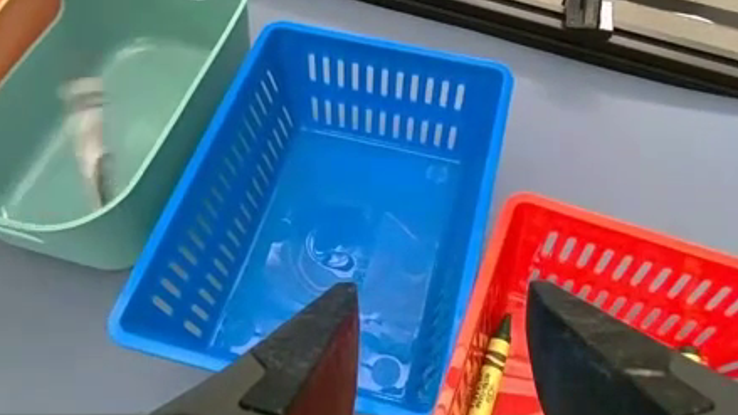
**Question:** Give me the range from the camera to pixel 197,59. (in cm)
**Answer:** Close to 31.1 cm.

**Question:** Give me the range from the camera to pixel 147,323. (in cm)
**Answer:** Close to 19.3 cm.

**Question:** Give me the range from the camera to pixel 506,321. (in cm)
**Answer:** Close to 22.3 cm.

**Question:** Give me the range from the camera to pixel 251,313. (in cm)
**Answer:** Close to 23.7 cm.

